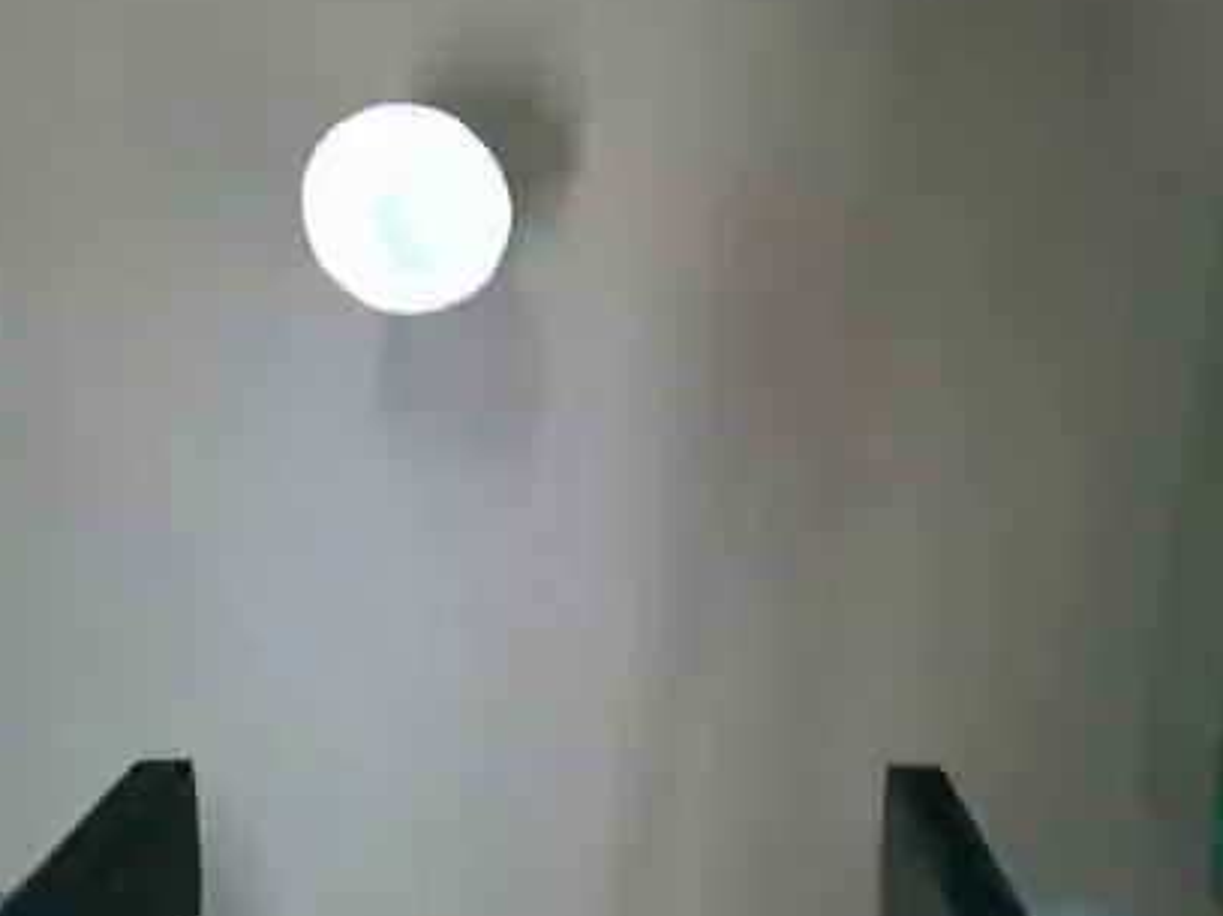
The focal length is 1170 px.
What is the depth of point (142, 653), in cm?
53.4
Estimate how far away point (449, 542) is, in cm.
52.5
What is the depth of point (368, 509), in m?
0.524
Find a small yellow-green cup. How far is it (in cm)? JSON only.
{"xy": [404, 211], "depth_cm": 42.3}
